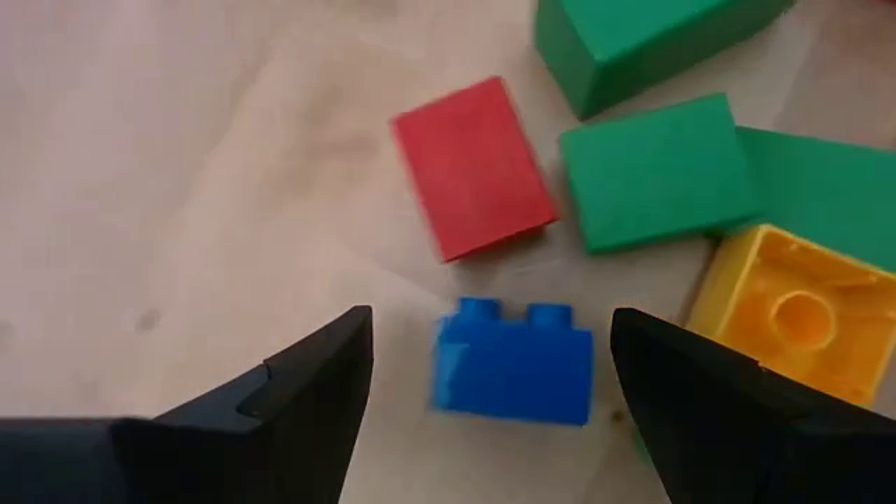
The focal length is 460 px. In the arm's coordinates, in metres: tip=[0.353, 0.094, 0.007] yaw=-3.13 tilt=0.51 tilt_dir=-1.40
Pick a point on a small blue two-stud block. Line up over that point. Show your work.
Small blue two-stud block: at (510, 367)
Spot straight below the gripper: (493, 335)
Gap right in the picture ≈ 0.003 m
Gap up in the picture ≈ -0.006 m
Picture right, in the arm's axes = (cos(yaw), sin(yaw)) = (cos(-3.13), sin(-3.13)) = (-1.000, -0.012)
Picture up, in the arm's axes = (-sin(yaw), cos(yaw)) = (0.012, -1.000)
Move = gap right · picture right + gap up · picture up = 0.003 · (-1.000, -0.012) + (-0.006) · (0.012, -1.000) = (-0.003, 0.006) m
Target = tip + move = (0.353, 0.094) + (-0.003, 0.006) = (0.350, 0.100) m
Length of the move = √((-0.003)² + 0.006²) = 0.007 m
Already lined up (within 0.02 m)? 0.007 < 0.02, so yes
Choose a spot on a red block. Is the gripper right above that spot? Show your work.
Red block: at (473, 165)
Spot straight below the gripper: (493, 335)
Gap right in the picture ≈ -0.005 m
Gap up in the picture ≈ 0.039 m
Picture right, in the arm's axes = (cos(yaw), sin(yaw)) = (cos(-3.13), sin(-3.13)) = (-1.000, -0.012)
Picture up, in the arm's axes = (-sin(yaw), cos(yaw)) = (0.012, -1.000)
Move = gap right · picture right + gap up · picture up = -0.005 · (-1.000, -0.012) + 0.039 · (0.012, -1.000) = (0.005, -0.039) m
Target = tip + move = (0.353, 0.094) + (0.005, -0.039) = (0.358, 0.055) m
Length of the move = √(0.005² + (-0.039)²) = 0.039 m
Lined up (within 0.02 m)? 0.039 ≥ 0.02, so no
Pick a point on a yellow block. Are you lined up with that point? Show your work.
Yellow block: at (791, 315)
Spot straight below the gripper: (493, 335)
Gap right in the picture ≈ 0.063 m
Gap up in the picture ≈ 0.004 m
Picture right, in the arm's axes = (cos(yaw), sin(yaw)) = (cos(-3.13), sin(-3.13)) = (-1.000, -0.012)
Picture up, in the arm's axes = (-sin(yaw), cos(yaw)) = (0.012, -1.000)
Move = gap right · picture right + gap up · picture up = 0.063 · (-1.000, -0.012) + 0.004 · (0.012, -1.000) = (-0.063, -0.005) m
Target = tip + move = (0.353, 0.094) + (-0.063, -0.005) = (0.290, 0.089) m
Length of the move = √((-0.063)² + (-0.005)²) = 0.063 m
Lined up (within 0.02 m)? 0.063 ≥ 0.02, so no
